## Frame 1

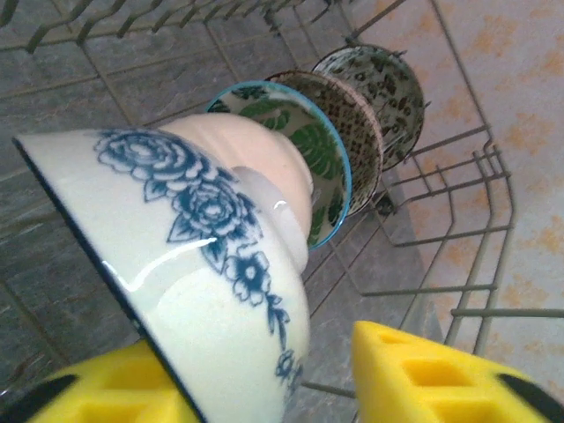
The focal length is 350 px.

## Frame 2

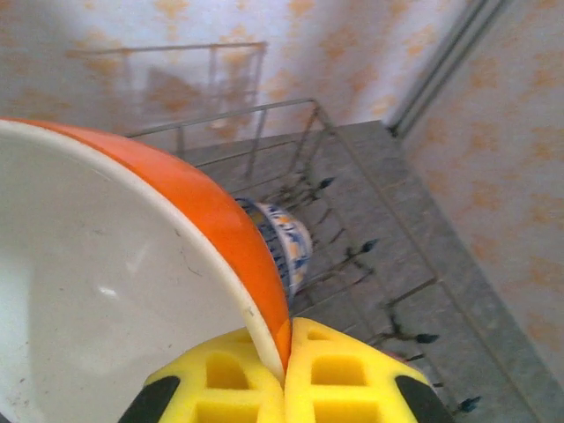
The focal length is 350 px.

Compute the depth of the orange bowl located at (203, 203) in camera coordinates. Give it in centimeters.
around 7.2 cm
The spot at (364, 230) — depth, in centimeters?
around 50.4 cm
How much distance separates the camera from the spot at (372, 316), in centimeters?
around 43.9 cm
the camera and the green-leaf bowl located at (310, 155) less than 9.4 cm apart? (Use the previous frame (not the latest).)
no
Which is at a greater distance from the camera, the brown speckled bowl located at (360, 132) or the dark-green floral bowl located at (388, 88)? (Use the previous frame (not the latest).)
the dark-green floral bowl
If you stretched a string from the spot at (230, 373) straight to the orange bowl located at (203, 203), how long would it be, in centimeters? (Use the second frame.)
around 3.6 cm
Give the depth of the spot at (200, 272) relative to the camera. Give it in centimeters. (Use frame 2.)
around 10.4 cm
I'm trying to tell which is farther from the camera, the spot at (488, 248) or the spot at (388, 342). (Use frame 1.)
the spot at (488, 248)
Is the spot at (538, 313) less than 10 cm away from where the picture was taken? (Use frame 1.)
no
